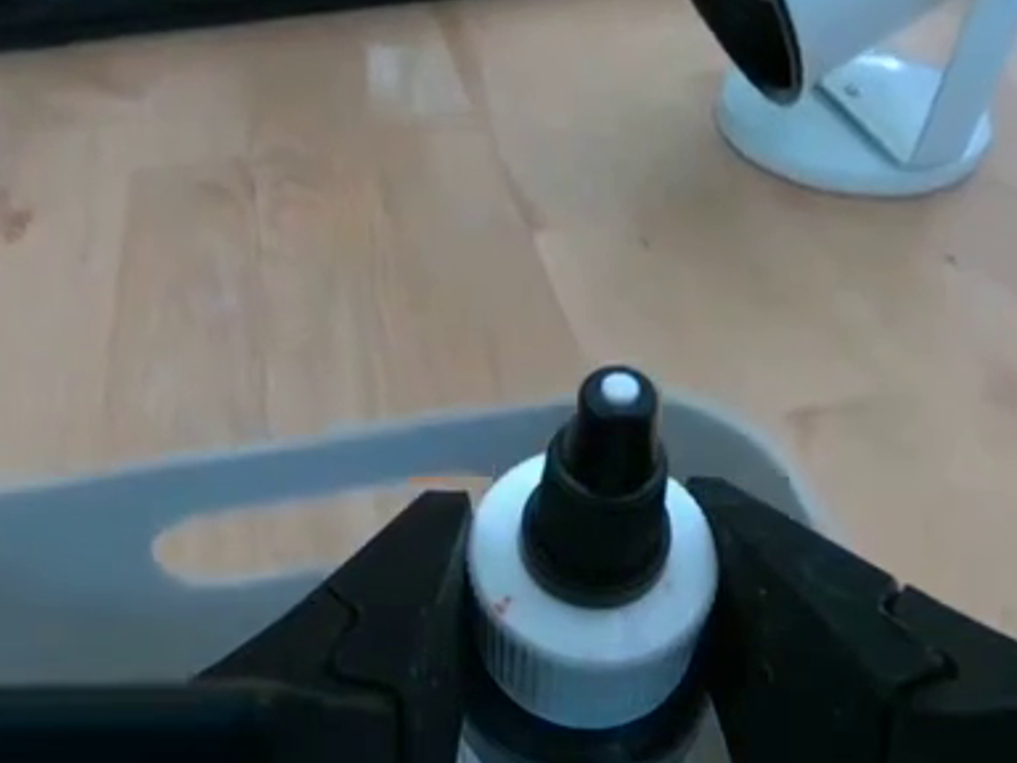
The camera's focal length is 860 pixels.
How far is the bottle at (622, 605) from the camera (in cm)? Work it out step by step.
Actual span ≈ 2.4 cm
Edges: (472, 597), (708, 611)
Span in the image = sqrt((708 - 472)^2 + (611 - 597)^2) = 236 px
Distance from the camera = focal length * actual span / span in the image = 860 * 2.4 / 236 = 8.7 cm
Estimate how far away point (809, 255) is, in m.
0.29
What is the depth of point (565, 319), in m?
0.27
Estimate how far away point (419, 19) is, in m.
0.42
